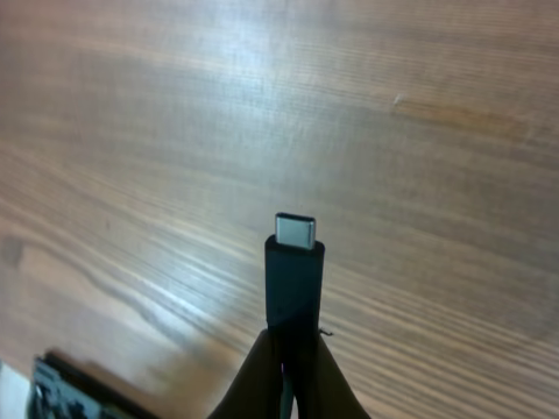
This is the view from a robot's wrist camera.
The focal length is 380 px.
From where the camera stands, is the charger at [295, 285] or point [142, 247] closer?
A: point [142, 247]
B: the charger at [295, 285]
B: the charger at [295, 285]

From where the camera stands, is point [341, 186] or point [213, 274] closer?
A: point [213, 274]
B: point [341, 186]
B: point [341, 186]

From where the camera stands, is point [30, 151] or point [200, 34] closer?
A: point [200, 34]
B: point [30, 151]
A: point [200, 34]

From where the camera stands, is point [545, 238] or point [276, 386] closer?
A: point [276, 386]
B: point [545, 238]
A: point [276, 386]

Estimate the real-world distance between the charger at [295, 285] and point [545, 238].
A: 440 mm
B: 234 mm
B: 234 mm

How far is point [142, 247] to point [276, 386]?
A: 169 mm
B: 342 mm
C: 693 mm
B: 342 mm

